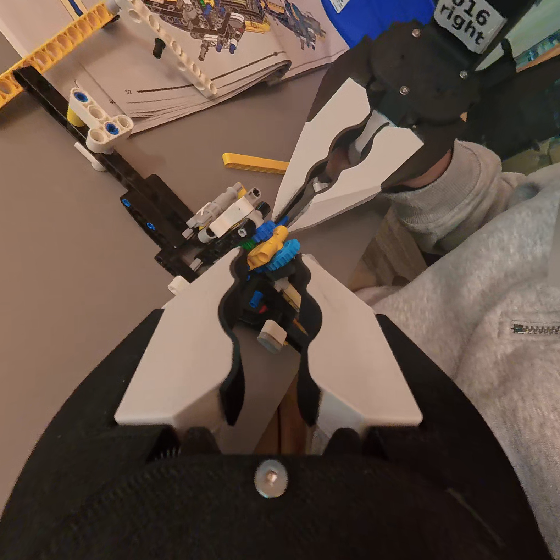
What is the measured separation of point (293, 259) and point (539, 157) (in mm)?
4297

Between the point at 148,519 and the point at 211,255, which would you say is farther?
the point at 211,255

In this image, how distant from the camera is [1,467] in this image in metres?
0.105

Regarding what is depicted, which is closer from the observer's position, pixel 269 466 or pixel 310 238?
pixel 269 466

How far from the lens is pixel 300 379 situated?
0.093 metres

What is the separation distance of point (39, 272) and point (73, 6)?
156mm

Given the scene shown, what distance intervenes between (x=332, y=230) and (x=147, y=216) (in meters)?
0.178

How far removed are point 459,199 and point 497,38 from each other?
140mm

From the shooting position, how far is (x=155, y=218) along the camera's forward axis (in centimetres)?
15.2

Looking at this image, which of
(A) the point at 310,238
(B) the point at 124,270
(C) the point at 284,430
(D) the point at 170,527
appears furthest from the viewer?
(A) the point at 310,238

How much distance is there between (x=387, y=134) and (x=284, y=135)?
0.376 feet

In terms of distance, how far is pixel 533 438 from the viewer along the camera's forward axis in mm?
142

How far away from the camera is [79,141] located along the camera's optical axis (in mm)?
144

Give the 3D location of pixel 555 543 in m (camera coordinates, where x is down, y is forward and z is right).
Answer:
(0.110, 0.120, 0.115)

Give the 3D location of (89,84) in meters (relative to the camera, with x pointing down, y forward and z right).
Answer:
(-0.109, 0.158, -0.106)

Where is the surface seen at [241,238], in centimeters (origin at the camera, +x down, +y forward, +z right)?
(-2.1, 14.4, -2.0)

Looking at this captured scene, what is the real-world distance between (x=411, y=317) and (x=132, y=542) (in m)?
0.265

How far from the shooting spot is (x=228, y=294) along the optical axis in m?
0.102

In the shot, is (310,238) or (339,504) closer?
(339,504)

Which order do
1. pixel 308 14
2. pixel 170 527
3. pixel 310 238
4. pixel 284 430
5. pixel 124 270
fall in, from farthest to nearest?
pixel 308 14 > pixel 310 238 > pixel 284 430 > pixel 124 270 > pixel 170 527

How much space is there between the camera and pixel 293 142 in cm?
27.1

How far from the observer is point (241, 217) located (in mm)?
143

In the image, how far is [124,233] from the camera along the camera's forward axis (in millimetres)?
154
